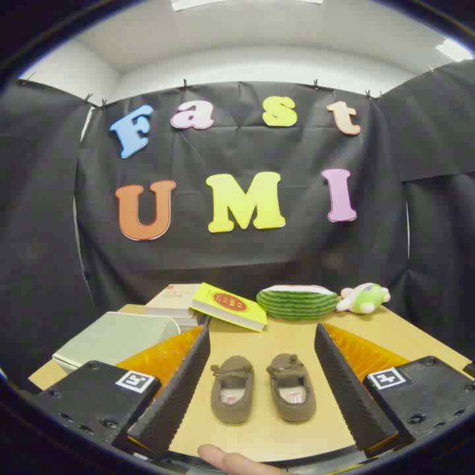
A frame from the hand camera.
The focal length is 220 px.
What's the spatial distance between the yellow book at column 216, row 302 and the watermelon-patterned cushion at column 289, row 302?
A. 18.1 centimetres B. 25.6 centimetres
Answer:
B
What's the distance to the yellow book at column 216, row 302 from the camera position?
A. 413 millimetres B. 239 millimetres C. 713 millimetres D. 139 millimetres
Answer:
C
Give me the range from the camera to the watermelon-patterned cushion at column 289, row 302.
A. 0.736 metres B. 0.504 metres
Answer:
A
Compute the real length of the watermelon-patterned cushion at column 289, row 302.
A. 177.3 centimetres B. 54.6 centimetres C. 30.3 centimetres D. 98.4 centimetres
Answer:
C
